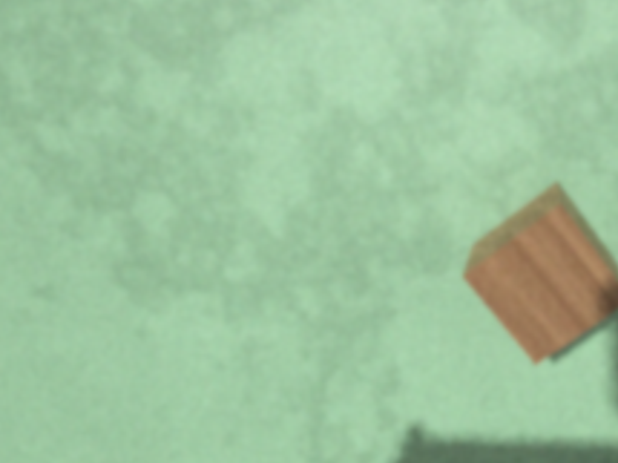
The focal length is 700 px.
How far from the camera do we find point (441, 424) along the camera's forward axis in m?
0.250

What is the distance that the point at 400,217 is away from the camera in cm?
23.5

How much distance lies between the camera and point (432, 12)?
0.217 metres

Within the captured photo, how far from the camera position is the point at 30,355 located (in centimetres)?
28.9

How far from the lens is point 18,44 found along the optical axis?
258 mm
